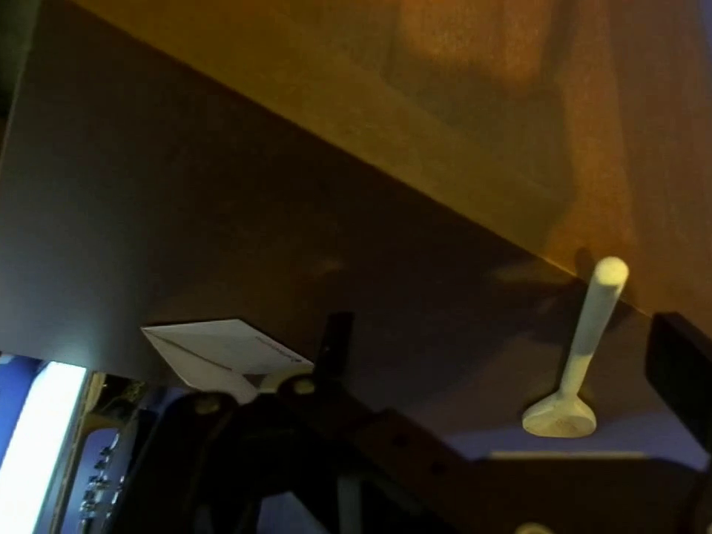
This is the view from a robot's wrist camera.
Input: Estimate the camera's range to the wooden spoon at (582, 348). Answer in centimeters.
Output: 25.9 cm.
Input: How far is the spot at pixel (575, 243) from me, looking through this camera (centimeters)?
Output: 21.8 cm.
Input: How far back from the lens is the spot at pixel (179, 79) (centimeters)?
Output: 14.1 cm.
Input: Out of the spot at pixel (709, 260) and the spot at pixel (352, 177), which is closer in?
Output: The spot at pixel (352, 177).
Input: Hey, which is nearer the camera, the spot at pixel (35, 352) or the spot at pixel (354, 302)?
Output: The spot at pixel (354, 302).
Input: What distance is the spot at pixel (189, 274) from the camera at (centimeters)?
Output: 24.6 cm.
